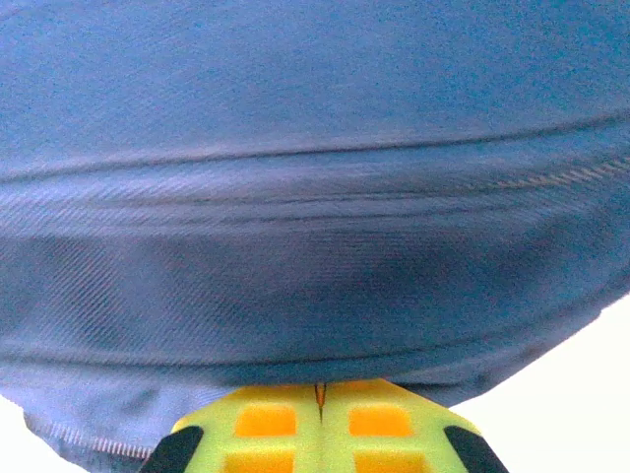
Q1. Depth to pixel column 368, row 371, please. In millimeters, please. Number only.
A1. 88

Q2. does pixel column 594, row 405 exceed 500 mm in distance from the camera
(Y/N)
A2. N.

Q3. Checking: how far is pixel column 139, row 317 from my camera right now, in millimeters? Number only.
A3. 84

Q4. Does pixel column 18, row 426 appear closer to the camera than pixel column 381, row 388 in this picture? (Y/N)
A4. N.

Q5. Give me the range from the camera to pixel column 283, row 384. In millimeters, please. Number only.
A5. 79

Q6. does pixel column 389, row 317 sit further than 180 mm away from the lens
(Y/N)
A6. N.

